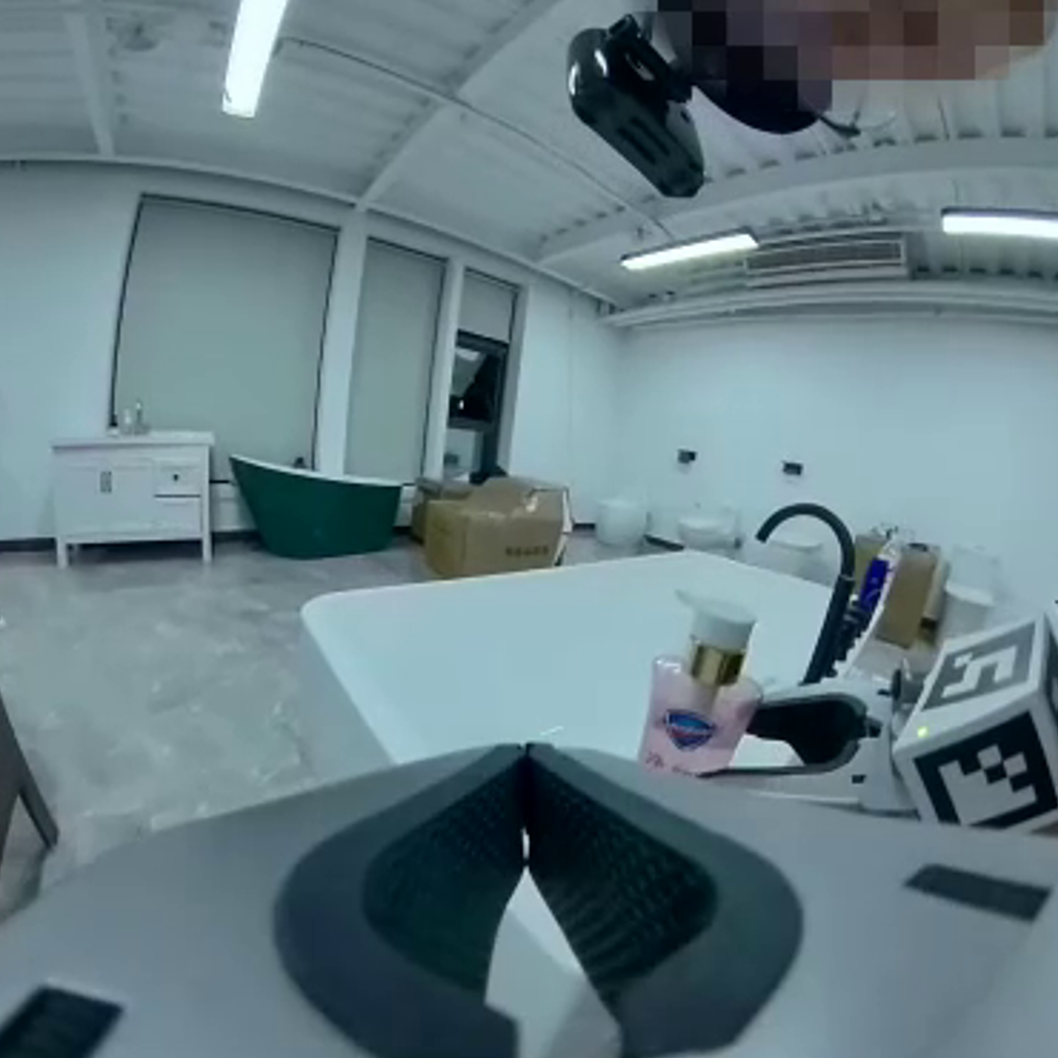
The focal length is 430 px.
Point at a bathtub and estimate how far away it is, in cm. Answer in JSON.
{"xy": [307, 516], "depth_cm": 269.9}
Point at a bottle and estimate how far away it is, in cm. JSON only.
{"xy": [699, 707], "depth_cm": 25.2}
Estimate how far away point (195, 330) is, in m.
2.566
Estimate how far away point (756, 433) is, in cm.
374.0
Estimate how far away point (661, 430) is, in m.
4.538
